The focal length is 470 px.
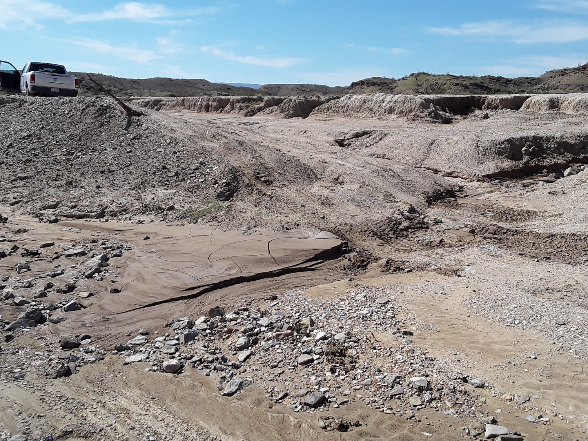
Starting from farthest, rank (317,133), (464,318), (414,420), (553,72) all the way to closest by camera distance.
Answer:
(553,72), (317,133), (464,318), (414,420)

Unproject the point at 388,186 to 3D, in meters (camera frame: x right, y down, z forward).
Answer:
(2.20, -0.80, 10.93)

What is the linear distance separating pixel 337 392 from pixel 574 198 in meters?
8.83

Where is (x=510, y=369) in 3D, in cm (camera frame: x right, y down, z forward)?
(212, 146, 457)

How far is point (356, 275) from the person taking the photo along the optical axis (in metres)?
7.01

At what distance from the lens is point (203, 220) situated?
8667 mm

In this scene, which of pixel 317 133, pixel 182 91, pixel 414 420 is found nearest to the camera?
pixel 414 420

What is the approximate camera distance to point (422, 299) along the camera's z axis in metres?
6.10

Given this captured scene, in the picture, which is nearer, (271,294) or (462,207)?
(271,294)

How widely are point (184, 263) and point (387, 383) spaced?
377 centimetres

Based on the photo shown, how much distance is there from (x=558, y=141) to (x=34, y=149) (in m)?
14.3

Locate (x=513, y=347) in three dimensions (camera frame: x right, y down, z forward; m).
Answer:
(2.31, 1.34, 4.93)

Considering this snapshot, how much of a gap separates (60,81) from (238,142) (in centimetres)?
757

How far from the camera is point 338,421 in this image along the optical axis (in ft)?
13.0

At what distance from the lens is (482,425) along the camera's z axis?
3864 mm

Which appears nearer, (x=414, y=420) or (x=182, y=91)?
(x=414, y=420)

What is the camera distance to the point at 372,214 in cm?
934

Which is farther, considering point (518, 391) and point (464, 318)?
point (464, 318)

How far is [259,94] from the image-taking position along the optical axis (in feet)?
149

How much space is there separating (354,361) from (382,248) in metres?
3.52

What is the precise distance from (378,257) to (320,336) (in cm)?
282

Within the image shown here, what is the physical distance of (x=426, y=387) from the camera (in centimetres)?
431

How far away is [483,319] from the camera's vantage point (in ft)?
18.2
